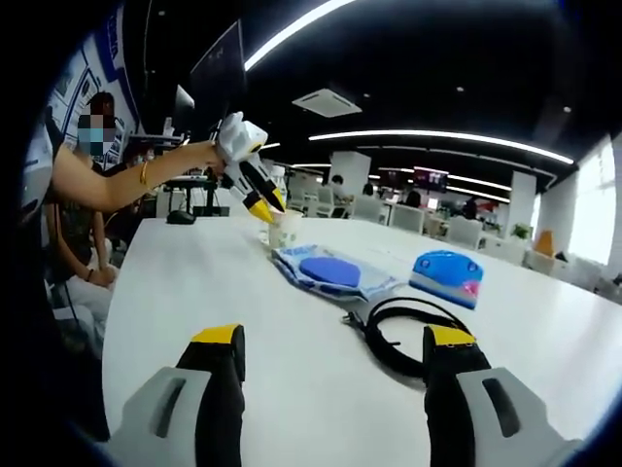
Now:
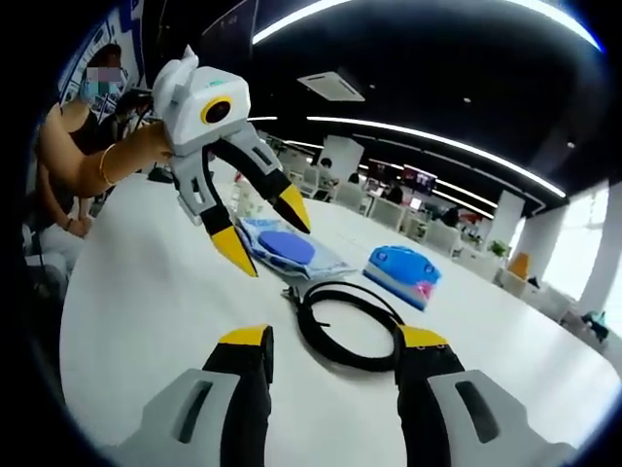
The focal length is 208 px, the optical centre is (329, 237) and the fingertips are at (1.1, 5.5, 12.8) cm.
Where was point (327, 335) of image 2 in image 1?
[401, 353]
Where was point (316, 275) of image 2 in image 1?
[372, 296]
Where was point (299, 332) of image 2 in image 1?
[372, 355]
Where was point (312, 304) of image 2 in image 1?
[377, 325]
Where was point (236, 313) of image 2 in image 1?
[296, 343]
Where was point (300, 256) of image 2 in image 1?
[348, 278]
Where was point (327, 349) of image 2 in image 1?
[404, 367]
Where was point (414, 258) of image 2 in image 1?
[456, 259]
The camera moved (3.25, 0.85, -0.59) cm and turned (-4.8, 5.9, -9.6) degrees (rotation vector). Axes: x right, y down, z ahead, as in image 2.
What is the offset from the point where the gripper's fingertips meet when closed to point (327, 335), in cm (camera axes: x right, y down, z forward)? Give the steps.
Same point in image 1: (401, 353)
Lens distortion: too large to triangulate
Estimated depth ≈ 17.0 cm
Right of the camera ≈ -0.2 cm
Down from the camera ≈ 8.7 cm
Offset = (right, down, depth) - fingertips = (-0.2, 8.7, 17.0) - (1.1, 5.5, 12.8) = (-1.3, 3.2, 4.2) cm
If I closed now, would that point be between the fingertips? no
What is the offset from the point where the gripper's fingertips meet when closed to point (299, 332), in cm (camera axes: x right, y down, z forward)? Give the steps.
Same point in image 1: (372, 355)
Lens distortion: too large to triangulate
Estimated depth ≈ 18.2 cm
Right of the camera ≈ -2.8 cm
Down from the camera ≈ 9.0 cm
Offset = (right, down, depth) - fingertips = (-2.8, 9.0, 18.2) - (1.1, 5.5, 12.8) = (-3.9, 3.5, 5.4) cm
If I closed now, would that point be between the fingertips? no
